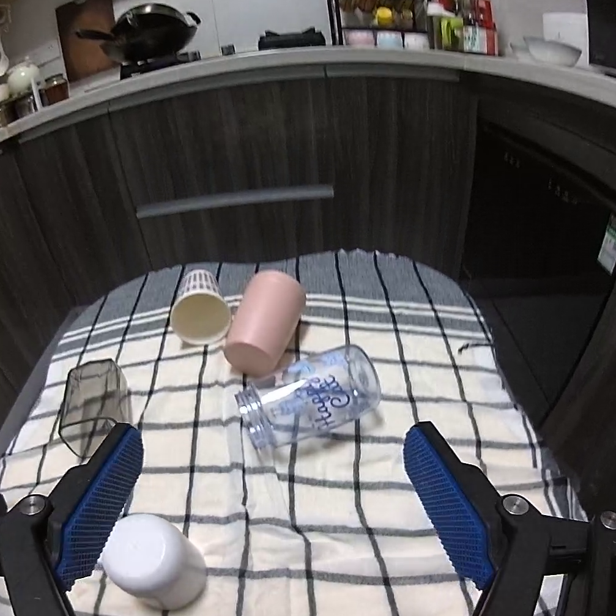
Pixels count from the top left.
Query: State whether the paper cup at 200,312 lies to the right or left of the cloth at 333,594 as seen in the image.
A) left
B) right
Result: A)
Query: To get the pink cup at 265,320 onto the cloth at 333,594, is the required image direction down or up?
A) down
B) up
Result: A)
Query: left or right: which way should the white cup at 146,558 move to be centred horizontally in the shot?
A) right
B) left
Result: A)
Query: Is the paper cup at 200,312 positioned nearer to the camera than the cloth at 333,594, or farther away from it? Select closer or farther.
A) farther
B) closer
Result: A)
Query: Does the pink cup at 265,320 appear to the left or to the right of the white cup at 146,558 in the frame?
A) left
B) right
Result: B)
Query: Looking at the frame, which way is the pink cup at 265,320 from the white cup at 146,558, up or down?
A) down
B) up
Result: B)
Query: Up or down in the image: which way must the paper cup at 200,312 move to reach the cloth at 333,594?
A) up
B) down
Result: B)
